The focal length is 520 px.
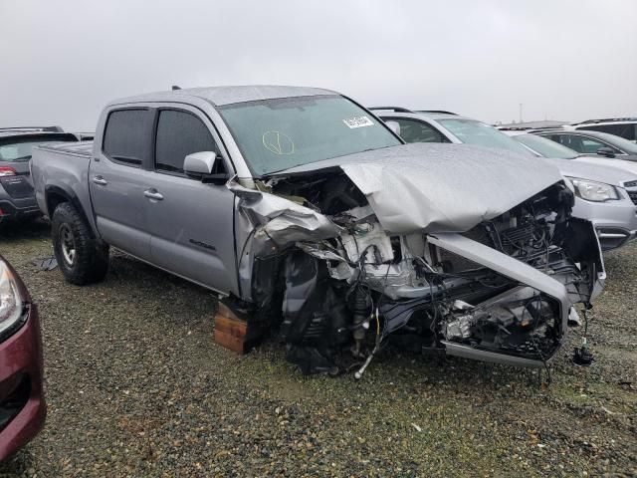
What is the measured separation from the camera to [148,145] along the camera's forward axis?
4191 millimetres

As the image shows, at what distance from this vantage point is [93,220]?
4.90 meters

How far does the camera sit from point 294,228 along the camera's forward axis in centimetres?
286

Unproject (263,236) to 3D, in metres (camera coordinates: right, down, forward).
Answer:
(-0.32, -0.01, 2.97)

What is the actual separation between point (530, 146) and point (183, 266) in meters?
5.17

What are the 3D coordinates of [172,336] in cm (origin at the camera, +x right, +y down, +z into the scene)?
(-112, 74, 399)

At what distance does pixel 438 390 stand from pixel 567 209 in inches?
61.0

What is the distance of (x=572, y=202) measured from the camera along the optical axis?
3.53m

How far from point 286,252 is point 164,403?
1133mm

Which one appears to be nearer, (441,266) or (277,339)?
(441,266)

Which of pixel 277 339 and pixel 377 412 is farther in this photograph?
pixel 277 339

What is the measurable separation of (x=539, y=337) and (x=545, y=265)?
1.70 feet

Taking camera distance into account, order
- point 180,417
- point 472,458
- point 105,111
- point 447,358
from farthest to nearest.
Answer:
1. point 105,111
2. point 447,358
3. point 180,417
4. point 472,458

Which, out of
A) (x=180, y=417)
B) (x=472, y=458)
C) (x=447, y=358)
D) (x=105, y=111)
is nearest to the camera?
(x=472, y=458)

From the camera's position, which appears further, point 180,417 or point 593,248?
point 593,248

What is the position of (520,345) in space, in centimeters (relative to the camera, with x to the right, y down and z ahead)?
(110, 58, 284)

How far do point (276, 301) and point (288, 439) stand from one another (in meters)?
0.96

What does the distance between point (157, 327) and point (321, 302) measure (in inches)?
70.4

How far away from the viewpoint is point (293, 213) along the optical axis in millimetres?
2900

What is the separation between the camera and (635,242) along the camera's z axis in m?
6.80

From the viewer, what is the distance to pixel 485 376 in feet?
10.4

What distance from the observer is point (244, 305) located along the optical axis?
3512 mm

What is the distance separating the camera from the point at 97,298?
492 centimetres
